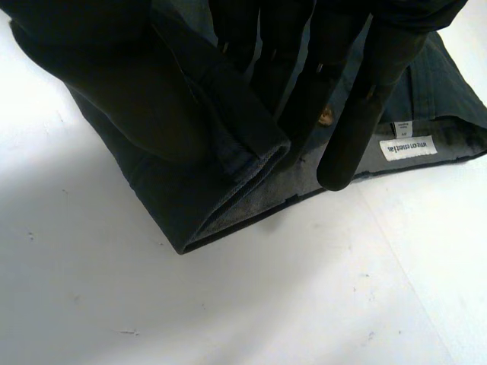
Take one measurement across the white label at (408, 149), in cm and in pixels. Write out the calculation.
True size ~ 1.5 cm
Endpoints: (407, 138), (409, 157)
Apparent size = sqrt((409 - 407)**2 + (157 - 138)**2) = 19 px
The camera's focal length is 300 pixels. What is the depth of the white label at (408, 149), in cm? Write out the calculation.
Depth = focal length * true size / apparent size = 300 * 1.5 / 19 = 23.7 cm
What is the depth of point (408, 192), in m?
0.23
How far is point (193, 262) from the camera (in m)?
0.16
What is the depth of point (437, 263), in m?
0.22
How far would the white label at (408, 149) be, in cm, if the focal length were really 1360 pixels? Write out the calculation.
Depth = focal length * true size / apparent size = 1360 * 1.5 / 19 = 107.4 cm
